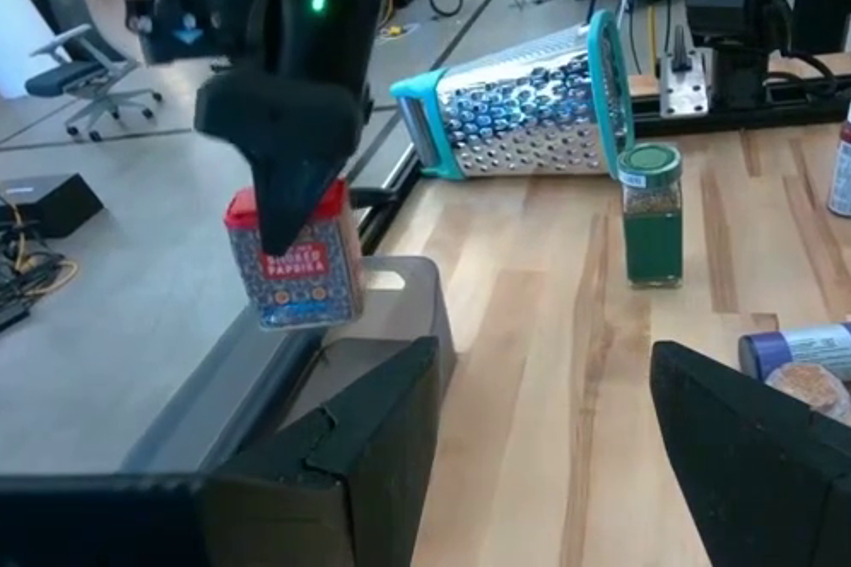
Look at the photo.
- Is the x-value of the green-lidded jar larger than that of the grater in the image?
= yes
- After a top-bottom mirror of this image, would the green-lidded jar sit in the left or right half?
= right
